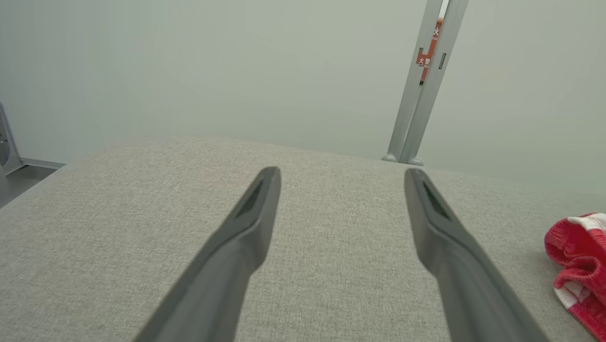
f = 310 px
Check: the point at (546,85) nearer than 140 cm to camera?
yes
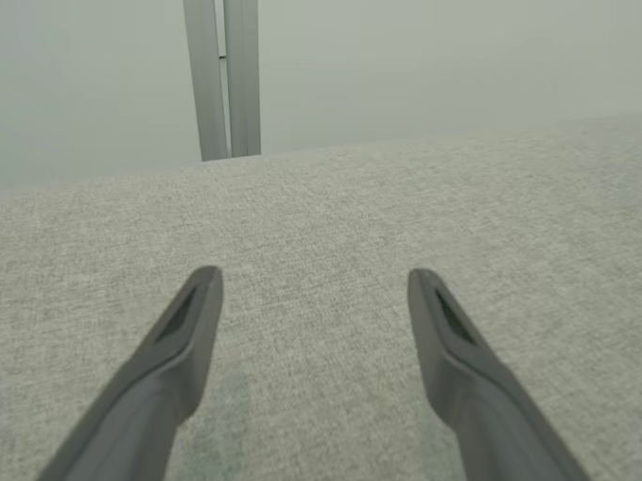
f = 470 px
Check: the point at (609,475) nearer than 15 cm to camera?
yes
